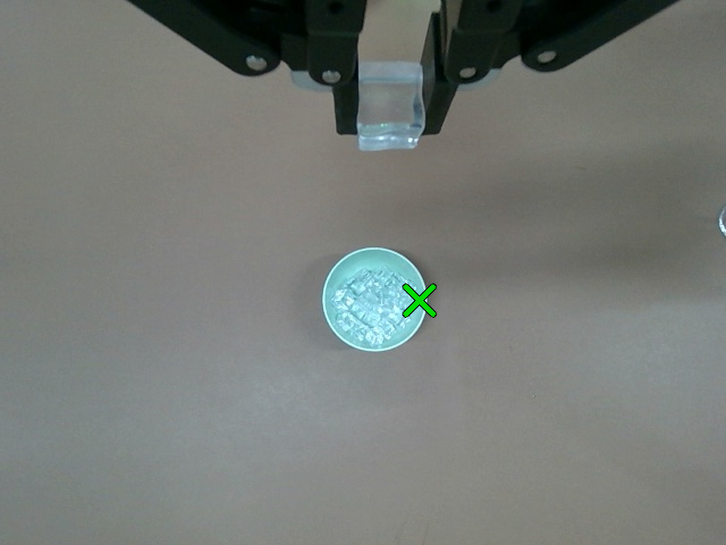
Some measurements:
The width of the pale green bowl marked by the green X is 13.7 cm.
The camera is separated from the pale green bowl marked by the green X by 57.6 cm.
